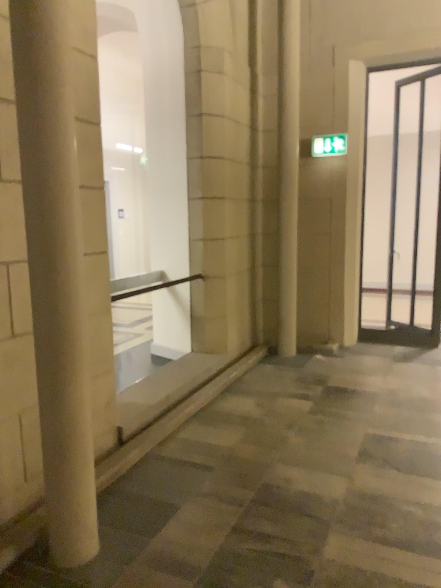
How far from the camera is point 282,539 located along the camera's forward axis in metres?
2.25

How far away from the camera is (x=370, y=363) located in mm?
4855

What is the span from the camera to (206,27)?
456cm

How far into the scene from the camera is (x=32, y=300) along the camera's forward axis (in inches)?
80.0

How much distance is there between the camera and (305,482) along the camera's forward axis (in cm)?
275

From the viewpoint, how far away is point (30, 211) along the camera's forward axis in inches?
77.5

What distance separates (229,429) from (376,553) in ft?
4.69

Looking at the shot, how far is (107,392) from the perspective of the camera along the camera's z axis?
3.39m

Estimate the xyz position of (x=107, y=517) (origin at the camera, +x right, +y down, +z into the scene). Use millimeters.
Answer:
(-572, 1175, 2463)

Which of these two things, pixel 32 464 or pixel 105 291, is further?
pixel 105 291

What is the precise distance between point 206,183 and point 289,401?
2243 millimetres

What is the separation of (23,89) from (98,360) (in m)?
1.78

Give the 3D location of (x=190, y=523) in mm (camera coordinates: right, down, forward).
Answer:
(-144, 1173, 2387)

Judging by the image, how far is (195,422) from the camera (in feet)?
11.6

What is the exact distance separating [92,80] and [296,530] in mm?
2750

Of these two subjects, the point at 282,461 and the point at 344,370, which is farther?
the point at 344,370

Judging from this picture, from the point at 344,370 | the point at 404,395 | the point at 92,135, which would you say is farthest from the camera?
the point at 344,370

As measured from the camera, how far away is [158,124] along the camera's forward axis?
194 inches

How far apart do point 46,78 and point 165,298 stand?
3.14m

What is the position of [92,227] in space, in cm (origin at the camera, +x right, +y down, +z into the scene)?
(-80, -38, 300)

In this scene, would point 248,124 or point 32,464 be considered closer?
point 32,464

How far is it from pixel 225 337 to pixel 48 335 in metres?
3.07

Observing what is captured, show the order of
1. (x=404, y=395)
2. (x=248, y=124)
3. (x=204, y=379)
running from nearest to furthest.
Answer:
(x=404, y=395)
(x=204, y=379)
(x=248, y=124)
